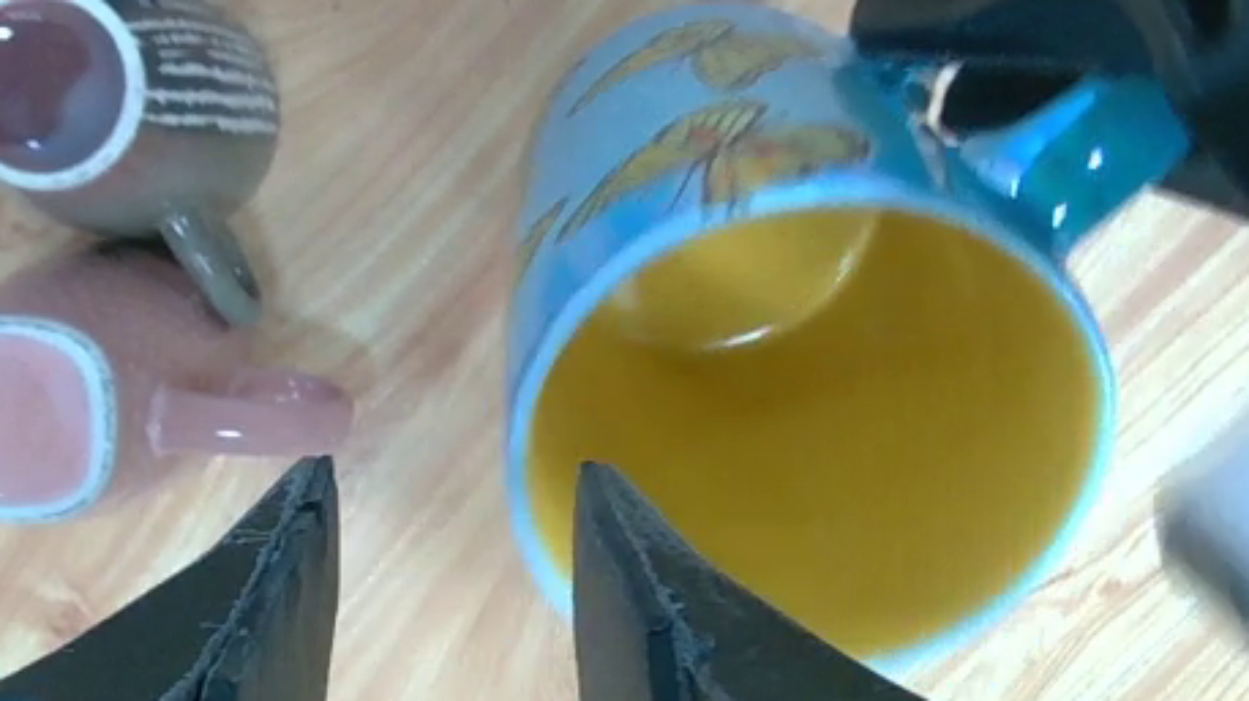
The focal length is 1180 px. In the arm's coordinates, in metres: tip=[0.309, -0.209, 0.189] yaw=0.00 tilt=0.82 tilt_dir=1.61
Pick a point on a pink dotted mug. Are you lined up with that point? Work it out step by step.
Pink dotted mug: pixel (85, 375)
Going straight down, the gripper lands at: (480, 358)
Offset right in the picture ≈ -0.078 m
Offset up in the picture ≈ 0.004 m
Picture right, in the arm's axes = (cos(yaw), sin(yaw)) = (cos(0.00), sin(0.00)) = (1.000, 0.000)
Picture up, in the arm's axes = (-sin(yaw), cos(yaw)) = (0.000, 1.000)
Move = offset right × picture right + offset up × picture up = -0.078 × (1.000, 0.000) + 0.004 × (0.000, 1.000) = (-0.078, 0.004) m
Target = tip + move = (0.309, -0.209) + (-0.078, 0.004) = (0.231, -0.205) m
Distance to move = √((-0.078)² + 0.004²) = 0.078 m
Lined up (within 0.02 m)? 0.078 ≥ 0.02, so no
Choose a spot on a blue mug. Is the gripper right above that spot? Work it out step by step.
Blue mug: pixel (808, 339)
Going straight down, the gripper lands at: (480, 358)
Offset right in the picture ≈ 0.071 m
Offset up in the picture ≈ 0.012 m
Picture right, in the arm's axes = (cos(yaw), sin(yaw)) = (cos(0.00), sin(0.00)) = (1.000, 0.000)
Picture up, in the arm's axes = (-sin(yaw), cos(yaw)) = (0.000, 1.000)
Move = offset right × picture right + offset up × picture up = 0.071 × (1.000, 0.000) + 0.012 × (0.000, 1.000) = (0.071, 0.012) m
Target = tip + move = (0.309, -0.209) + (0.071, 0.012) = (0.380, -0.197) m
Distance to move = √(0.071² + 0.012²) = 0.072 m
Lined up (within 0.02 m)? 0.072 ≥ 0.02, so no
